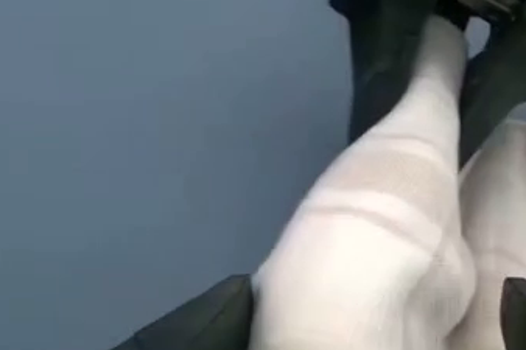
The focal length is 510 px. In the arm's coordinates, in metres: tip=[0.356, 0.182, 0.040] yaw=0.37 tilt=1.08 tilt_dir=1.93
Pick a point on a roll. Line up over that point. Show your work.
Roll: pixel (364, 268)
Going straight down, the gripper lands at: (382, 294)
Error right in the picture ≈ -0.004 m
Error up in the picture ≈ 0.004 m
Picture right, in the arm's axes = (cos(yaw), sin(yaw)) = (cos(0.37), sin(0.37)) = (0.932, 0.362)
Picture up, in the arm's axes = (-sin(yaw), cos(yaw)) = (-0.362, 0.932)
Move = error right * picture right + error up * picture up = -0.004 * (0.932, 0.362) + 0.004 * (-0.362, 0.932) = (-0.005, 0.002) m
Goal = tip + move = (0.356, 0.182) + (-0.005, 0.002) = (0.351, 0.184) m
Distance to move = sqrt((-0.005)^2 + 0.002^2) = 0.005 m
Lined up before moving (within 0.02 m)? 0.005 < 0.02, so yes
